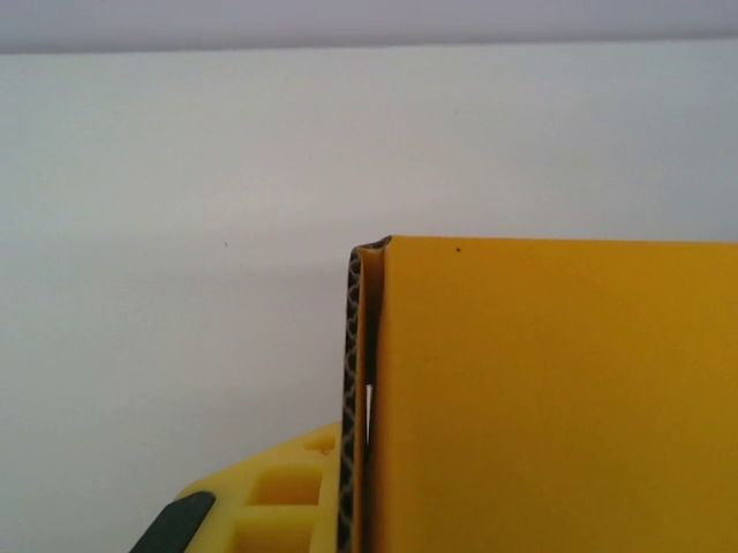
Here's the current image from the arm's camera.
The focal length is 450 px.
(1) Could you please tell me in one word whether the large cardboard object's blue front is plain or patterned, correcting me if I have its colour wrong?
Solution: Orange.
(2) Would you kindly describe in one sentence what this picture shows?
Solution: It shows an orange corrugated cardboard object close to the camera, with part of a yellow and black gripper beside it and a plain pale surface behind.
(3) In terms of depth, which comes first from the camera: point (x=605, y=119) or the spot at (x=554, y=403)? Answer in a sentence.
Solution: The spot at (x=554, y=403) is closer.
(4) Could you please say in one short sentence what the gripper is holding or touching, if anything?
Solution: The yellow gripper part appears to be against or just behind an orange cardboard object, though a firm grip can't be confirmed.
